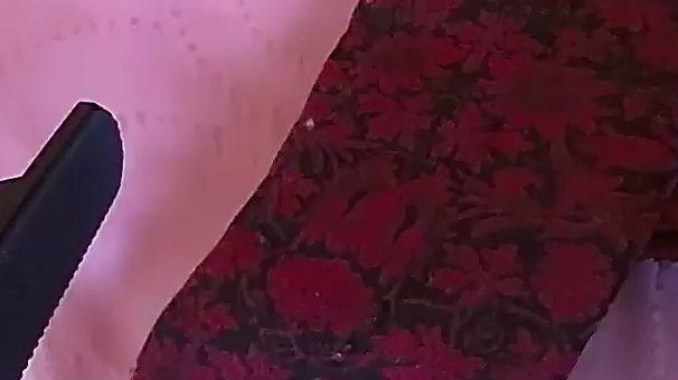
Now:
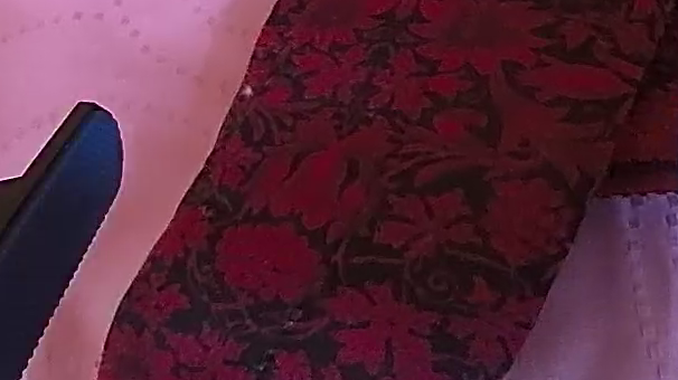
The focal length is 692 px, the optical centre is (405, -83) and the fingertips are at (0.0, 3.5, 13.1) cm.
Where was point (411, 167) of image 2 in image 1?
[469, 219]
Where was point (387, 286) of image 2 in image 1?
[437, 330]
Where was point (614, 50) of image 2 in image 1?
[669, 126]
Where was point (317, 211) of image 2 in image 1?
[372, 251]
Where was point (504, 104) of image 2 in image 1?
[562, 168]
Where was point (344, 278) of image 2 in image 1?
[395, 318]
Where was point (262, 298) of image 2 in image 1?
[312, 329]
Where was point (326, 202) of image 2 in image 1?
[382, 243]
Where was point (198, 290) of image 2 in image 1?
[247, 313]
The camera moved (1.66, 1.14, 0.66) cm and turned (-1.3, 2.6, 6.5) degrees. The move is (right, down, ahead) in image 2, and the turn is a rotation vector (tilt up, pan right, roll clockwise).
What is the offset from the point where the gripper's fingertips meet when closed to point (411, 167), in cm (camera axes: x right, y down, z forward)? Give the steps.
Match in image 1: (469, 219)
Lens distortion: too large to triangulate
Depth by eye ≈ 18.2 cm
Right of the camera ≈ 0.2 cm
Down from the camera ≈ 6.9 cm
Offset = (right, down, depth) − fingertips = (0.2, 6.9, 18.2) − (0.0, 3.5, 13.1) = (0.2, 3.4, 5.1) cm
Would the fingertips close on that exact spot? no
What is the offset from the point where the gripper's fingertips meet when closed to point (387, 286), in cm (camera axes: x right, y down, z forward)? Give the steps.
Match in image 1: (437, 330)
Lens distortion: too large to triangulate
Depth by eye ≈ 15.1 cm
Right of the camera ≈ -0.4 cm
Down from the camera ≈ 9.0 cm
Offset = (right, down, depth) − fingertips = (-0.4, 9.0, 15.1) − (0.0, 3.5, 13.1) = (-0.4, 5.5, 2.0) cm
Would the fingertips close on that exact spot? no
